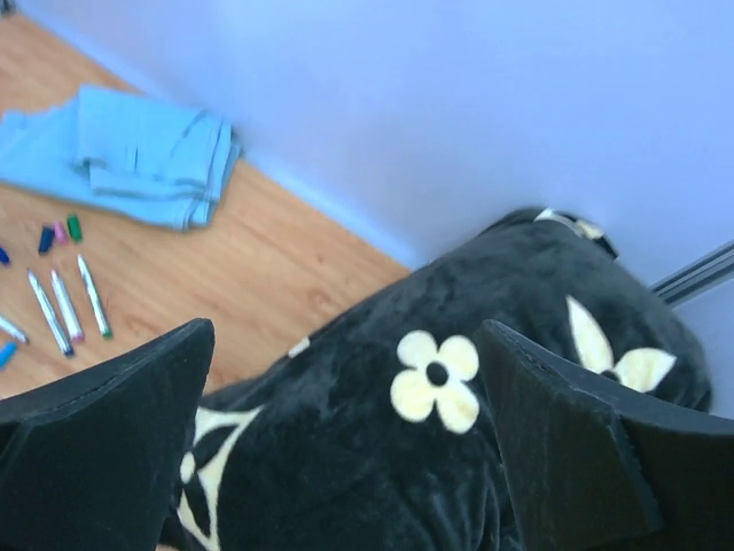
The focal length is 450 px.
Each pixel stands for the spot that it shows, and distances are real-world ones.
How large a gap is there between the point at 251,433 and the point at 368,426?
0.11m

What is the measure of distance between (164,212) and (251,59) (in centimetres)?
26.9

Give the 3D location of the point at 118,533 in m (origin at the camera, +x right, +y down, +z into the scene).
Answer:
(-0.052, 0.055, 0.093)

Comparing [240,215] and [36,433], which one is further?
[240,215]

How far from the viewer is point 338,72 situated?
63.3 cm

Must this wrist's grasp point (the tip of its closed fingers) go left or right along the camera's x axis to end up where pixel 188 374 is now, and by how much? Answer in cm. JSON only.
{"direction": "left", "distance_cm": 4.4}

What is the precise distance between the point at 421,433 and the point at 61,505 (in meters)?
0.36

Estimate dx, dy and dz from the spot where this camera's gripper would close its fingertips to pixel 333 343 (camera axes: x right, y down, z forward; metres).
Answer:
(-0.028, 0.060, 0.349)

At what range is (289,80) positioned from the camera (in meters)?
0.68

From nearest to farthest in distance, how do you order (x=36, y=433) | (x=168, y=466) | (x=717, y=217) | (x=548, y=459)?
(x=36, y=433) < (x=548, y=459) < (x=168, y=466) < (x=717, y=217)

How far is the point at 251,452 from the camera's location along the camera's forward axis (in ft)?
1.32

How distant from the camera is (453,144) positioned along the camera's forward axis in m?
0.63

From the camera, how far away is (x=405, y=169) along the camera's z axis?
69.2cm

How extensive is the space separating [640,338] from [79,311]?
66.7 centimetres

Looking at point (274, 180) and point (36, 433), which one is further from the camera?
point (274, 180)

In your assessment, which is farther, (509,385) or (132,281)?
(132,281)

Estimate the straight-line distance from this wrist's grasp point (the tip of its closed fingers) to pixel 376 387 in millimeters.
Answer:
291

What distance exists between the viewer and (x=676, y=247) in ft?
1.93

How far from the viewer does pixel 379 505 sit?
378 millimetres

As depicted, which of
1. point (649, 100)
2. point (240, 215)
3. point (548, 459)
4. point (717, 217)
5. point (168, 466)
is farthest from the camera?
point (240, 215)

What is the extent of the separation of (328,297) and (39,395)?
24.71 inches

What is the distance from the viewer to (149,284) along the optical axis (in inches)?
24.45

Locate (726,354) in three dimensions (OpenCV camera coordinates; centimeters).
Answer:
(41.2, 9.2, 50.1)

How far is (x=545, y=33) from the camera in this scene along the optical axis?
0.49 meters

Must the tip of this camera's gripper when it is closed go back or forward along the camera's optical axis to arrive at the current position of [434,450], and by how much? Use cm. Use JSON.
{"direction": "forward", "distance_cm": 24.8}

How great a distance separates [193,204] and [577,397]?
68.0cm

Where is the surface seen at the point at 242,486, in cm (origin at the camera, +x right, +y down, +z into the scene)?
(-10.6, 18.7, 38.8)
